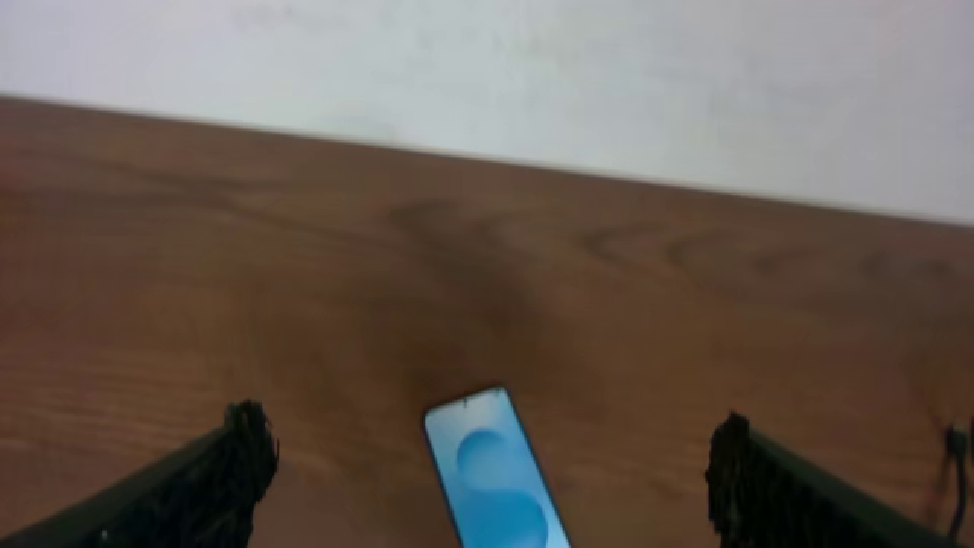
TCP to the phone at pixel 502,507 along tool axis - 0.18m.
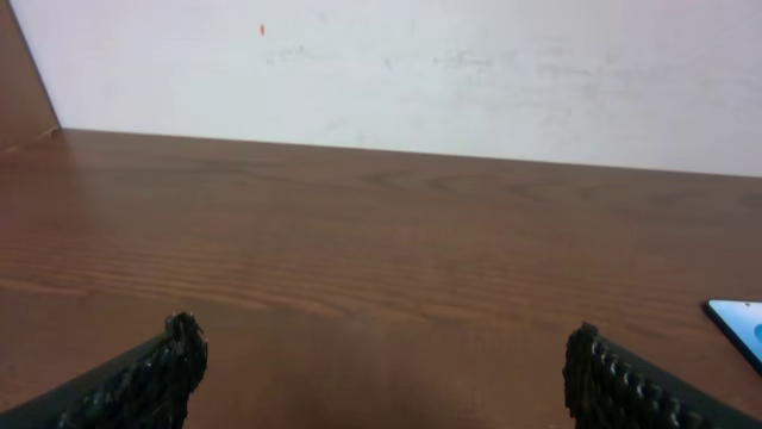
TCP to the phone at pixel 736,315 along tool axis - 0.19m.
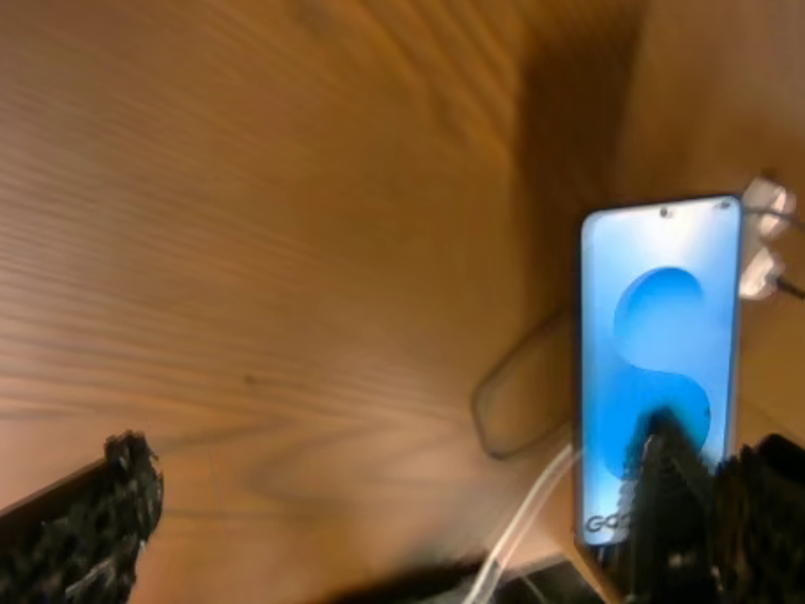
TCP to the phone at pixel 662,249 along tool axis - 0.14m.
